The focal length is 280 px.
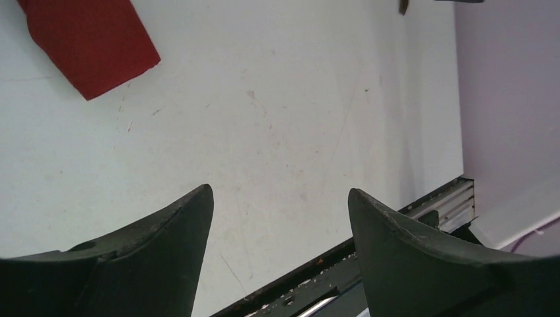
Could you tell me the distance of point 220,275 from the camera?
0.364 metres

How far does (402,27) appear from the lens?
1.857ft

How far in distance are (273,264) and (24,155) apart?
31.2 cm

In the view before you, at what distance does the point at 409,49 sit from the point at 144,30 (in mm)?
509

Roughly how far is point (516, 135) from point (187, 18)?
77.4 cm

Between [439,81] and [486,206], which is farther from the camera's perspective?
[486,206]

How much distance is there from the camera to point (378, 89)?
0.529 m

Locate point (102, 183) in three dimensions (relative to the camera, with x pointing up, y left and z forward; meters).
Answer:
(-0.025, 0.182, 0.285)

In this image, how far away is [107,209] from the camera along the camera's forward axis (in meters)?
0.289

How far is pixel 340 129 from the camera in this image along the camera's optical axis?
18.80 inches

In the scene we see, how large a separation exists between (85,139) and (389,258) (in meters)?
0.297

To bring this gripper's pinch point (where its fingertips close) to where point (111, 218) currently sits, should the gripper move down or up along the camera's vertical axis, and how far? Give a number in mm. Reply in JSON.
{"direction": "down", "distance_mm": 44}

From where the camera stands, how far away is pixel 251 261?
0.390 metres

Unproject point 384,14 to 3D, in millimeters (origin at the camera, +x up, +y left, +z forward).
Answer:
(273, -194, 532)

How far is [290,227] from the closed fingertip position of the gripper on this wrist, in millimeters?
289

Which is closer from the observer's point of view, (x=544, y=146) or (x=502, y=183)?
(x=544, y=146)

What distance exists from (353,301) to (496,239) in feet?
0.853

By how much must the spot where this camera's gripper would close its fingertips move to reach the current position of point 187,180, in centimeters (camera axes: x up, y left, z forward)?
(-0.7, 10.9, 18.6)

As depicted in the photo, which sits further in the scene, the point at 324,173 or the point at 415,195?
the point at 415,195

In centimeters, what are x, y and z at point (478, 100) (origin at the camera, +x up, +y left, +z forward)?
(15.4, -50.9, 72.6)

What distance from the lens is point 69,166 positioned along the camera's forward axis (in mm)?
269

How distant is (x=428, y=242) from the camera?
0.077 metres

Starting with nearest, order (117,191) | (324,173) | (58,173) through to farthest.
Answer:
1. (58,173)
2. (117,191)
3. (324,173)

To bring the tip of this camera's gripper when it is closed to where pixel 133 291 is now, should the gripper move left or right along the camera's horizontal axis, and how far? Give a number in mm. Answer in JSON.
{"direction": "left", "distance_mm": 36}

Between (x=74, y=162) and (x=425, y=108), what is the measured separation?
643 millimetres

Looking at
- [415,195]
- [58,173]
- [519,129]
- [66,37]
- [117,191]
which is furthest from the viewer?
[519,129]

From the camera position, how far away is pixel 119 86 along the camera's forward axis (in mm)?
290
